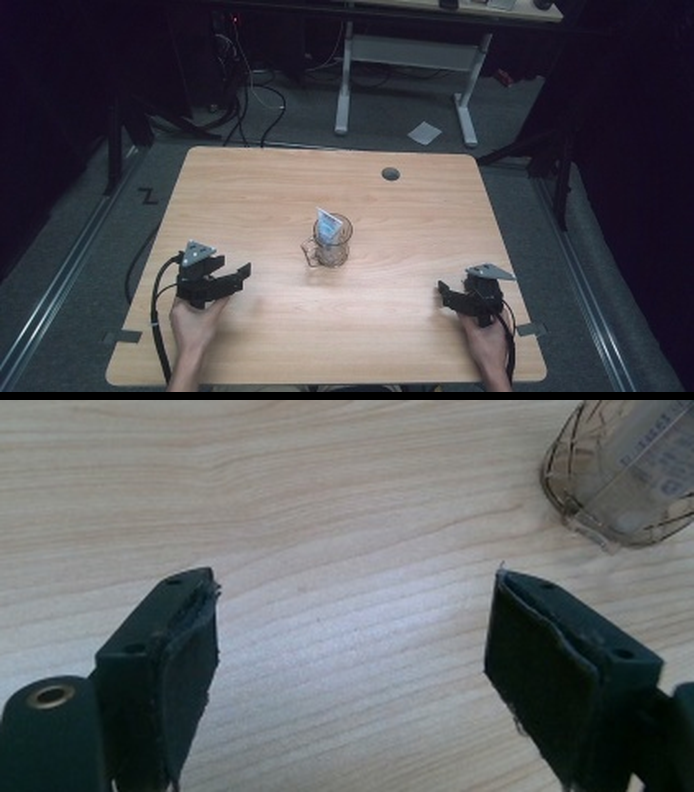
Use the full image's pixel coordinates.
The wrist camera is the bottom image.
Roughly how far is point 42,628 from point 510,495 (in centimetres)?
20.7

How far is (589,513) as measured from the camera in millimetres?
224

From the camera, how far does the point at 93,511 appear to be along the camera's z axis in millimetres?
174

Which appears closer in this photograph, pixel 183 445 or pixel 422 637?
pixel 422 637

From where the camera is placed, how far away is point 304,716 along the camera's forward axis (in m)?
0.15

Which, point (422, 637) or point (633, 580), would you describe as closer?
point (422, 637)

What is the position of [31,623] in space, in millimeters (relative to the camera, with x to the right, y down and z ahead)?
(-102, 9, 146)

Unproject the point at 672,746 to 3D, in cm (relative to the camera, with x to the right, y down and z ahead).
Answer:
(4.1, 1.9, 6.5)

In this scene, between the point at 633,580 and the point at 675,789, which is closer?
the point at 675,789

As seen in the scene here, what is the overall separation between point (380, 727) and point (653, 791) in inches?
3.78

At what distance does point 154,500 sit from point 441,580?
12.0 centimetres

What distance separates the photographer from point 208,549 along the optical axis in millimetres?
178

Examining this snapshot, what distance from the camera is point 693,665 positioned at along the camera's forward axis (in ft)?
0.68

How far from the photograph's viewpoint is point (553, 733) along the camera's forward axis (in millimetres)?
82

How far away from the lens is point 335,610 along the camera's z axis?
0.585 ft

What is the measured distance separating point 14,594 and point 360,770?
0.13 m

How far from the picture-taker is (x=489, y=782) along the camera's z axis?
0.16 m

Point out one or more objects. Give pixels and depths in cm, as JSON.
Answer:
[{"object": "mug", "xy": [665, 433], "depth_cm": 18.4}]
